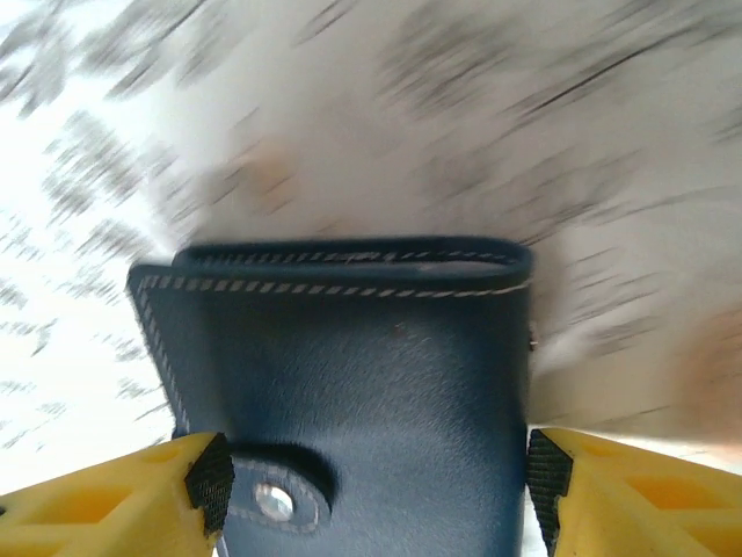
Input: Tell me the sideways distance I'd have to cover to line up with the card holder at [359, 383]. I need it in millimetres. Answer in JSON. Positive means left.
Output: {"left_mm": 4}
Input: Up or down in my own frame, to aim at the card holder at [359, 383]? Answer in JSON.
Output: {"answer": "up"}
